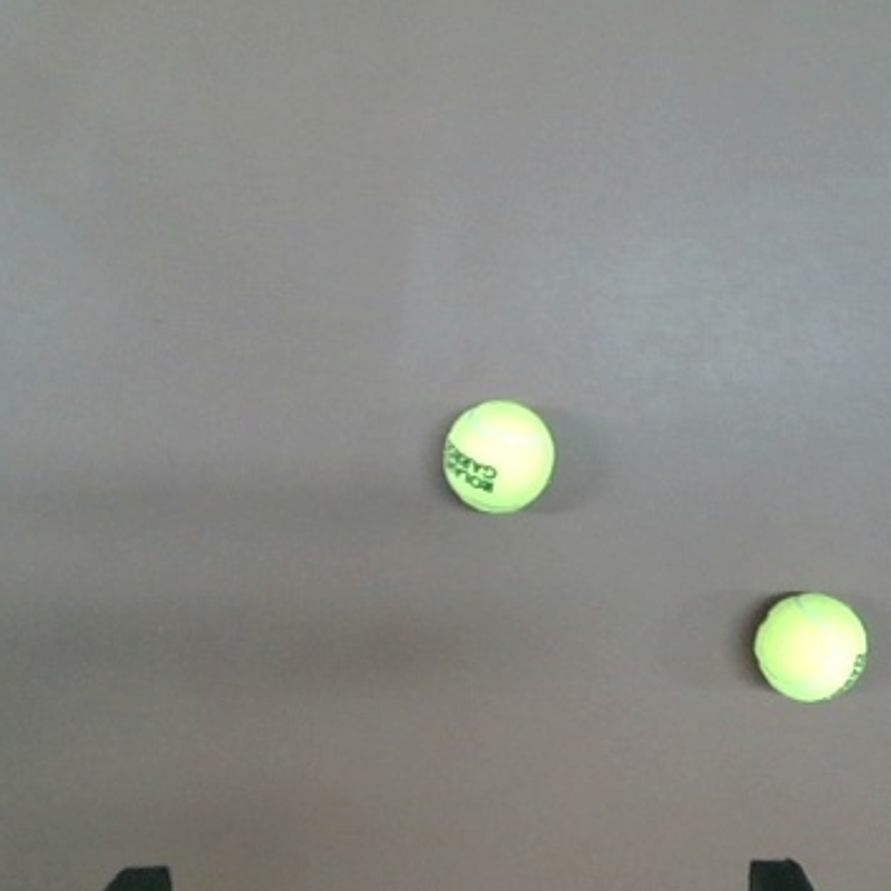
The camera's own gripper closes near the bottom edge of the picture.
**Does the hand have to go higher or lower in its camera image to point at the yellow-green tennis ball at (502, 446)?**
Up, as the camera sees it.

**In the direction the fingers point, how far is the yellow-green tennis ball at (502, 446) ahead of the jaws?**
Around 42.3 centimetres forward.

